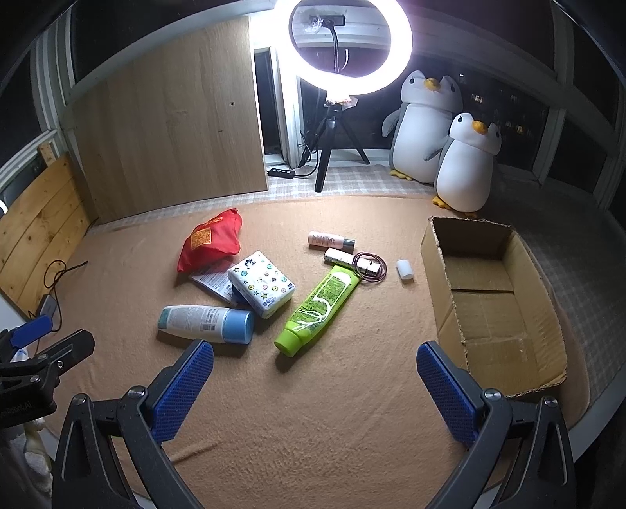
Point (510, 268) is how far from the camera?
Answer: around 30.1 centimeters
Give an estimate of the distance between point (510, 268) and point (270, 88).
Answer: around 62.1 centimeters
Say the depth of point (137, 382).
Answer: around 24.0 centimeters
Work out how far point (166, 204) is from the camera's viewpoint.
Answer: around 51.0 centimeters
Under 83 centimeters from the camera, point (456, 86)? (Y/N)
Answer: Y
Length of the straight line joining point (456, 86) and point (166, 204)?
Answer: around 73.7 centimeters
